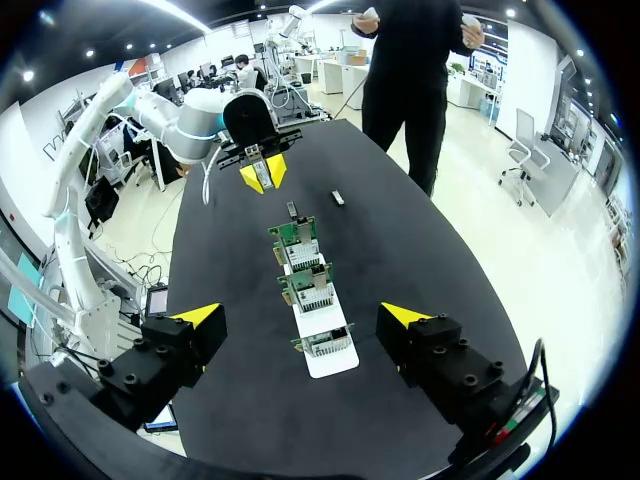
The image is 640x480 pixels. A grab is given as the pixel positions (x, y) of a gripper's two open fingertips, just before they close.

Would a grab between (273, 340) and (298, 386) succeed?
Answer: No

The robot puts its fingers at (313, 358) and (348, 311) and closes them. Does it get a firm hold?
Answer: Yes

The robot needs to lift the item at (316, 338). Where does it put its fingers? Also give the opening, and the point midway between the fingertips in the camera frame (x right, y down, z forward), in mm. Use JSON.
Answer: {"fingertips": [[312, 317], [323, 359]], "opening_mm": 50, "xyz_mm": [11, 113, 210]}

